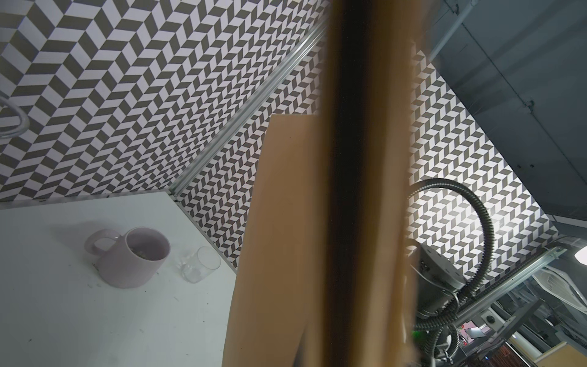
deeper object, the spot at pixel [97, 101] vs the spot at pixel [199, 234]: the spot at pixel [199, 234]
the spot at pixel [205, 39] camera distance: 42 cm
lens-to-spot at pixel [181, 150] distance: 64 cm
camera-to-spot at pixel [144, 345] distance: 41 cm
